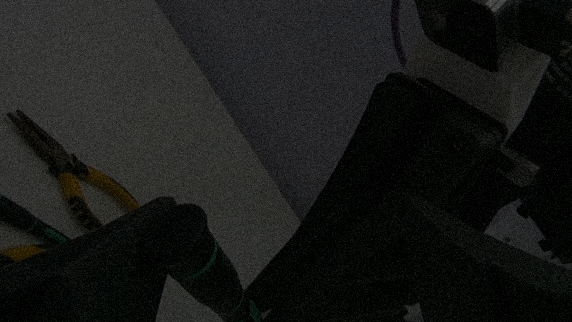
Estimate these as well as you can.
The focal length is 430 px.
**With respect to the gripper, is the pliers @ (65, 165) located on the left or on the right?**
left

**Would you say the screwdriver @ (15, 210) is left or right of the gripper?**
It's left for the screwdriver @ (15, 210).

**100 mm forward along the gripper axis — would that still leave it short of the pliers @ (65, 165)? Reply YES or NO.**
YES

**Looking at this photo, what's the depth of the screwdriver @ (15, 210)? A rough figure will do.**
349 mm, roughly.

